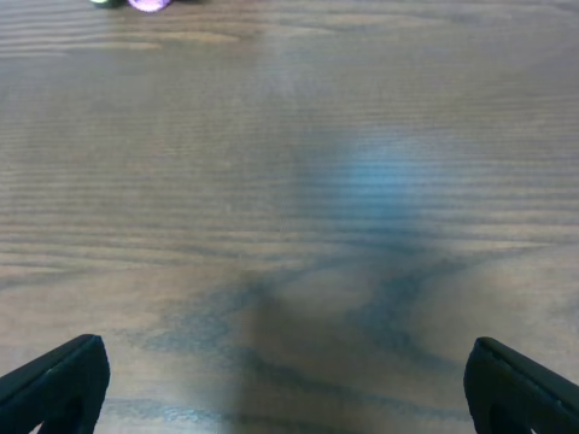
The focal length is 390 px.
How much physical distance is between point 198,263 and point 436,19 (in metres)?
0.247

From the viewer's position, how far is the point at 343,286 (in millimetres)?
206

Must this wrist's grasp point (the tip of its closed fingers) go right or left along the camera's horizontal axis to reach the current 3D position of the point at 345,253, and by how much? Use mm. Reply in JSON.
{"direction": "right", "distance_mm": 33}

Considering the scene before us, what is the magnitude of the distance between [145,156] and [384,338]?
18.2 cm

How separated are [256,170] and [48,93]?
17.4 cm

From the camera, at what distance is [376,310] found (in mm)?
200

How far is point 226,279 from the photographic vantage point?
212 millimetres

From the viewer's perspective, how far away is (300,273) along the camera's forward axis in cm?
21.1

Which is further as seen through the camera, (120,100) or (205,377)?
(120,100)

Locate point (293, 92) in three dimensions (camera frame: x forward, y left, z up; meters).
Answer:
(0.268, -0.003, 0.085)

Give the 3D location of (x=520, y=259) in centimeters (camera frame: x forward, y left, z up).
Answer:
(20.7, -12.1, -2.3)

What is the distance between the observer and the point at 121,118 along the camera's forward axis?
0.268 metres

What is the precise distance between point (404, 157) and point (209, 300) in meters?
0.142

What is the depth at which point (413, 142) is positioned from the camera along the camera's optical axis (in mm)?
244

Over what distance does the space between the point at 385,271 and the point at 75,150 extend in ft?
0.700

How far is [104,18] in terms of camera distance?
12.49 inches

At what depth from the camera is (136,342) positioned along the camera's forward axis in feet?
0.655

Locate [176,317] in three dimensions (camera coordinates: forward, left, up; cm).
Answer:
(20.4, 5.9, -5.3)

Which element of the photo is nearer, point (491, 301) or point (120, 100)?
point (491, 301)

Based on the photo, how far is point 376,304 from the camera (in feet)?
0.659

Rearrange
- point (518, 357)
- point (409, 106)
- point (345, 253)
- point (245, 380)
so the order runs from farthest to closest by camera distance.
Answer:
1. point (409, 106)
2. point (345, 253)
3. point (245, 380)
4. point (518, 357)

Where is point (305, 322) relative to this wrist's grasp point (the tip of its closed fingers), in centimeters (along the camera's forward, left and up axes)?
(10.4, -1.1, -2.0)

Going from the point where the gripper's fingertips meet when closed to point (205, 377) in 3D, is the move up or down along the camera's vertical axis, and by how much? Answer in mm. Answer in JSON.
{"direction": "down", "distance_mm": 45}

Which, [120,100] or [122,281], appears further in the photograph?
[120,100]

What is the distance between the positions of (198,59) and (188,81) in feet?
0.073

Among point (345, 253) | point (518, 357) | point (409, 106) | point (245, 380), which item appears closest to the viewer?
point (518, 357)

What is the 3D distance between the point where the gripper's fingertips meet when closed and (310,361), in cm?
10.3
